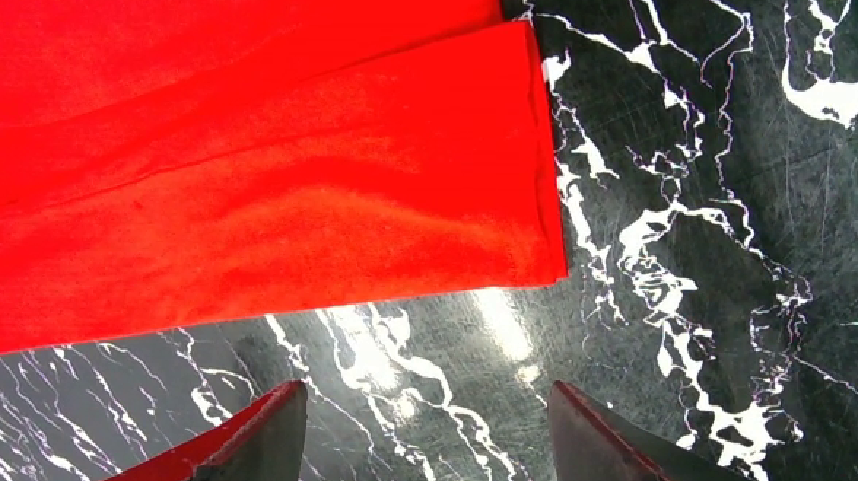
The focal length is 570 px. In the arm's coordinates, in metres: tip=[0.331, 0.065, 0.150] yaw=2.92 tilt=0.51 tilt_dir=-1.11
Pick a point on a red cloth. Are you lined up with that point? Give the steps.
Red cloth: at (200, 142)
Going straight down, the gripper lands at: (524, 233)
Gap right in the image ≈ -0.169 m
Gap up in the image ≈ 0.033 m
Image right, in the arm's axes = (cos(yaw), sin(yaw)) = (cos(2.92), sin(2.92)) = (-0.976, 0.220)
Image up, in the arm's axes = (-sin(yaw), cos(yaw)) = (-0.220, -0.976)
Move = gap right × image right + gap up × image up = -0.169 × (-0.976, 0.220) + 0.033 × (-0.220, -0.976) = (0.158, -0.069) m
New position = tip + move = (0.331, 0.065) + (0.158, -0.069) = (0.489, -0.004) m
Length of the move = √(0.158² + (-0.069)²) = 0.172 m
Lined up (within 0.02 m)? 0.172 ≥ 0.02, so no
